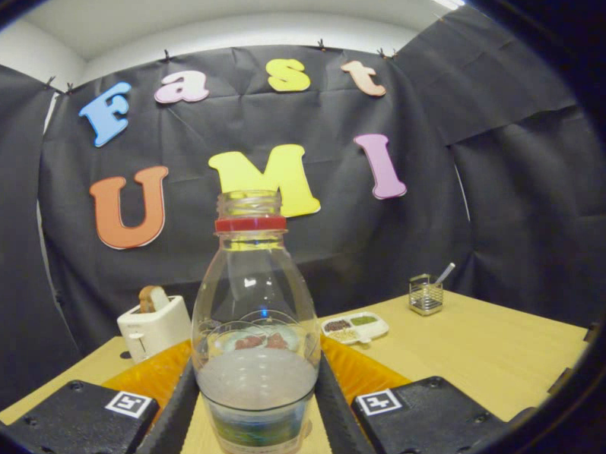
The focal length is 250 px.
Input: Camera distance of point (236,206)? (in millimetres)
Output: 98
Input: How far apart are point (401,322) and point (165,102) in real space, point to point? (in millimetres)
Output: 1209
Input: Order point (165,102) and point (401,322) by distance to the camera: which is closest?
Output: point (401,322)
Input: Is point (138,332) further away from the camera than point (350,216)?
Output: Nope
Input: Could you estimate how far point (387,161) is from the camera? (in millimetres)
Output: 942
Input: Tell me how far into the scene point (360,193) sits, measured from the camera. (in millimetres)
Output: 888
